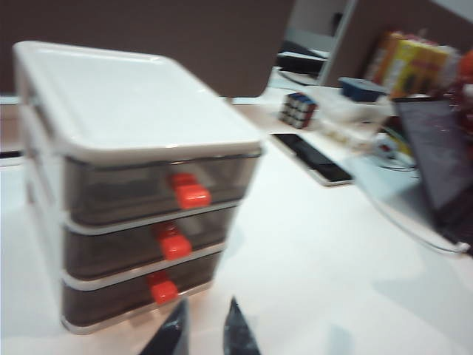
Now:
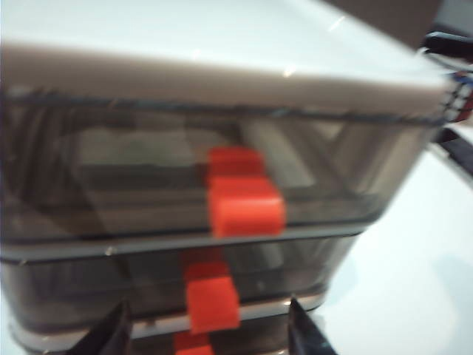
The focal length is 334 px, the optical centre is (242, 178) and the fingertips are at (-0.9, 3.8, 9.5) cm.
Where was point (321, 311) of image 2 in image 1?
[226, 256]
